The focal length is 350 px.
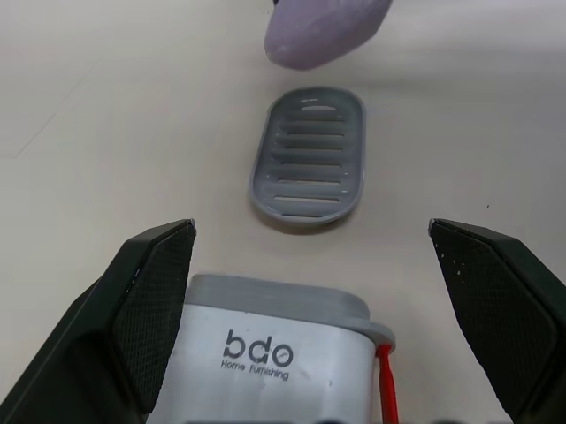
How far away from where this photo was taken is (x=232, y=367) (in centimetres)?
9.5

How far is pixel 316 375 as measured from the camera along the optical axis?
0.09 metres

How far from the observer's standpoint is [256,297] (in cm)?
10.7

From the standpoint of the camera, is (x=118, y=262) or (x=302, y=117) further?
(x=302, y=117)

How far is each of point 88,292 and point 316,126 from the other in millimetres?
156

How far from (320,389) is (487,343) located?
43 millimetres

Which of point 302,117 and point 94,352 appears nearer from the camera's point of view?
point 94,352

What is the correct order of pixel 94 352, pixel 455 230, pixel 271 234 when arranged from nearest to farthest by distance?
pixel 94 352 < pixel 455 230 < pixel 271 234

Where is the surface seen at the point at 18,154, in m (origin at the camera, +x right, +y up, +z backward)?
(-0.178, 0.039, -0.231)

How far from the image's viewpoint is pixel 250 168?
19.6 cm

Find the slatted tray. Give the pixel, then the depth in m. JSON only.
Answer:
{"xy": [309, 155], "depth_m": 0.184}

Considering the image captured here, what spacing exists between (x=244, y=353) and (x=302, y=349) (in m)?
0.02

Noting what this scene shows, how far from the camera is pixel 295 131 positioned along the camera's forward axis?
0.20 metres

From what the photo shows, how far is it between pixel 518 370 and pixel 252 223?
123 millimetres

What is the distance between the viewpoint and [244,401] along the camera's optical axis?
0.09 metres

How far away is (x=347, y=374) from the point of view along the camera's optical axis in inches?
3.76

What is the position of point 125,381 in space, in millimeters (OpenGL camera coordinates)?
(-29, -31, -63)

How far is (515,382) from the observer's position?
0.218 ft
